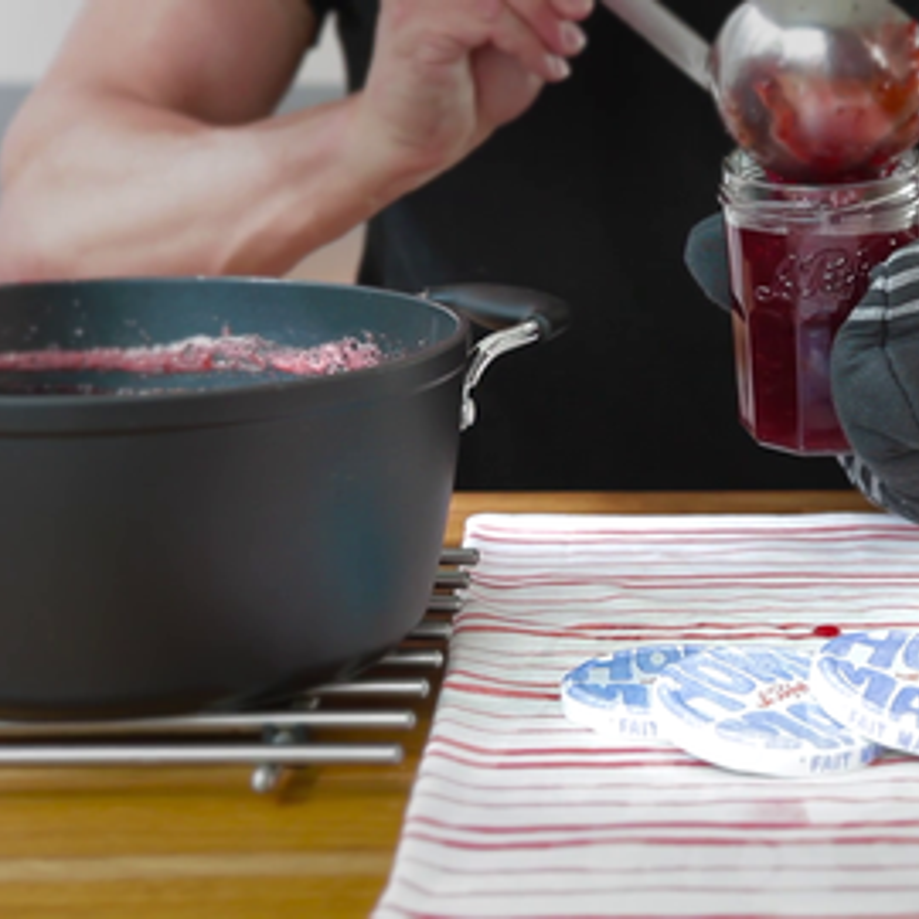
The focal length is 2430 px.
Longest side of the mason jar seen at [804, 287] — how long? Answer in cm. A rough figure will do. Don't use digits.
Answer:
eleven centimetres
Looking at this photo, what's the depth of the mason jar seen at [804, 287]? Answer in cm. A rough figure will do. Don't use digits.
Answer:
ninety-six centimetres
